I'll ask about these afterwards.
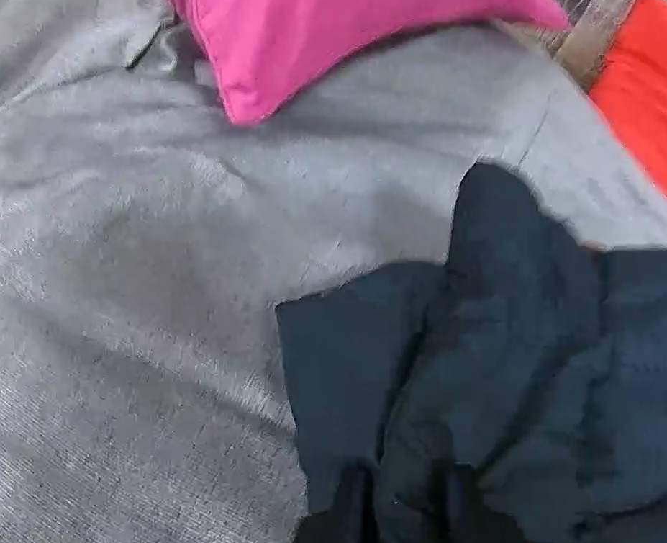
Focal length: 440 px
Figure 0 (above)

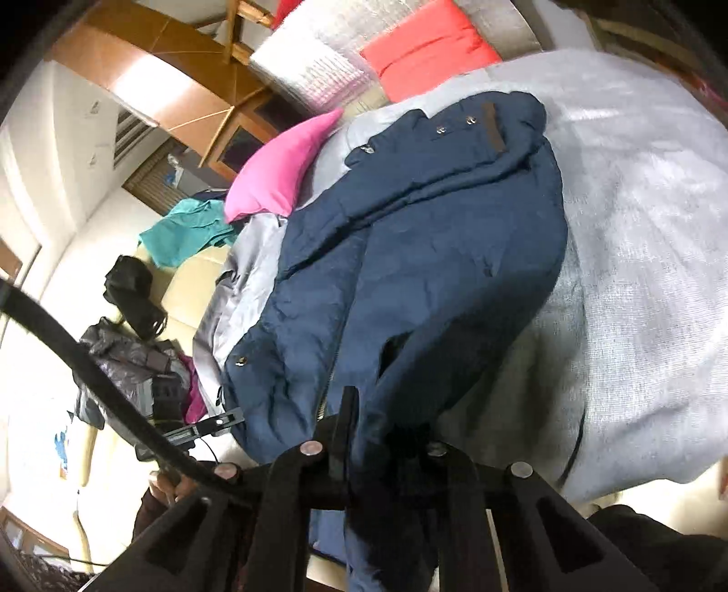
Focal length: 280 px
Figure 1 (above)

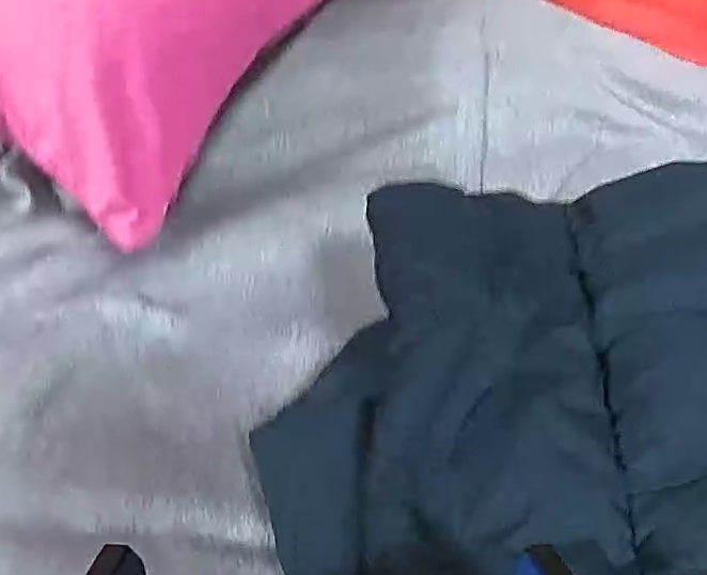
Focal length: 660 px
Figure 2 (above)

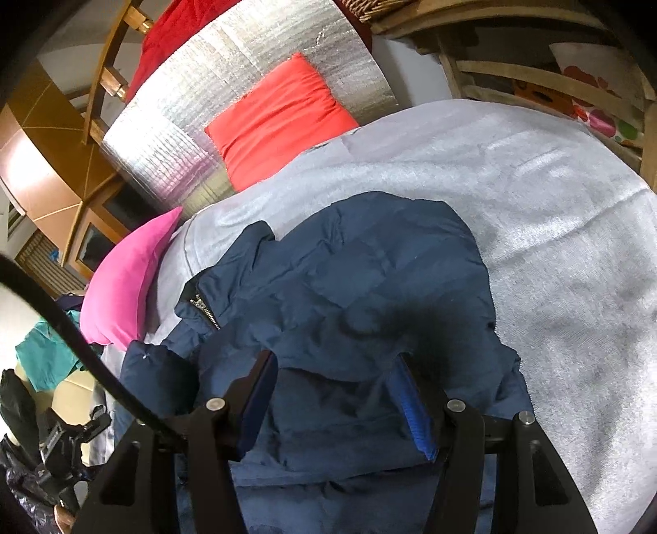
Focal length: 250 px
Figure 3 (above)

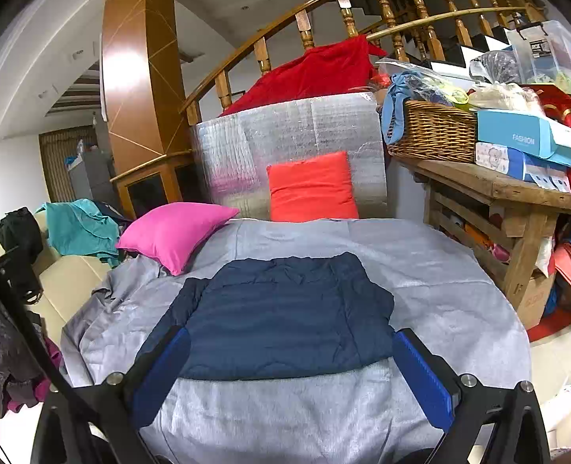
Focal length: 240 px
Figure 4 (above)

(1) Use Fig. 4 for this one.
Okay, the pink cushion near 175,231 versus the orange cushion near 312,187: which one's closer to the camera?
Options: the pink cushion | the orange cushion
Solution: the pink cushion
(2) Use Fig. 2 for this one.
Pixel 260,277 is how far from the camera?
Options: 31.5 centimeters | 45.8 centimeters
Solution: 31.5 centimeters
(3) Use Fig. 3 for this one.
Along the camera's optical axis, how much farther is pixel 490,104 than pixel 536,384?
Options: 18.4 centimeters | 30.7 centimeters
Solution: 18.4 centimeters
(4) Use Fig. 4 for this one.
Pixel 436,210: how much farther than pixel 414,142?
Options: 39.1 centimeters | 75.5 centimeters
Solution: 39.1 centimeters
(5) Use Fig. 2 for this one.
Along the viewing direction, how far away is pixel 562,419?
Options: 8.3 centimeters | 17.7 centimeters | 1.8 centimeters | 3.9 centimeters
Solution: 17.7 centimeters
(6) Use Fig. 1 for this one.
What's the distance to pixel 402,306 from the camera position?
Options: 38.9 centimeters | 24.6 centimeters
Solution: 24.6 centimeters
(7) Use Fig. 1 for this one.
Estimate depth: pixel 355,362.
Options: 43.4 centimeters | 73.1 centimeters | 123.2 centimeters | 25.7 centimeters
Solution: 25.7 centimeters
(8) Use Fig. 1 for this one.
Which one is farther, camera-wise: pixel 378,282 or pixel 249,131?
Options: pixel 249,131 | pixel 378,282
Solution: pixel 249,131
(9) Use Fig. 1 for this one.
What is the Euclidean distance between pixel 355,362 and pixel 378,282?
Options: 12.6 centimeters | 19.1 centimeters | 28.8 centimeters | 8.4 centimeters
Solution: 8.4 centimeters
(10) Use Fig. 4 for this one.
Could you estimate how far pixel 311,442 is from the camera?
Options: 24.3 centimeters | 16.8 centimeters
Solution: 24.3 centimeters
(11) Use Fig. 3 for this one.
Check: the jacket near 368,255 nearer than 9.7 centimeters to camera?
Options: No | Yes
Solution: No
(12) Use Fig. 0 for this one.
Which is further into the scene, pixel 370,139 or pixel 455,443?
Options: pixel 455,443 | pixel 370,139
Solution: pixel 370,139
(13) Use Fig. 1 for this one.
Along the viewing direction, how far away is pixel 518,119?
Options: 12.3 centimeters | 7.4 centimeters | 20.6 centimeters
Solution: 20.6 centimeters
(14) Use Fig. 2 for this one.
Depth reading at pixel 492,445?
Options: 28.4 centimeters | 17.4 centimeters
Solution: 17.4 centimeters
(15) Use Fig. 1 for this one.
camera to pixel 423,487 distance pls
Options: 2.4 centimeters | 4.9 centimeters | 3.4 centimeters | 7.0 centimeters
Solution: 7.0 centimeters
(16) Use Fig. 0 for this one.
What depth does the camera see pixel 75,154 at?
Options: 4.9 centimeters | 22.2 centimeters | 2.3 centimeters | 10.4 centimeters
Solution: 22.2 centimeters
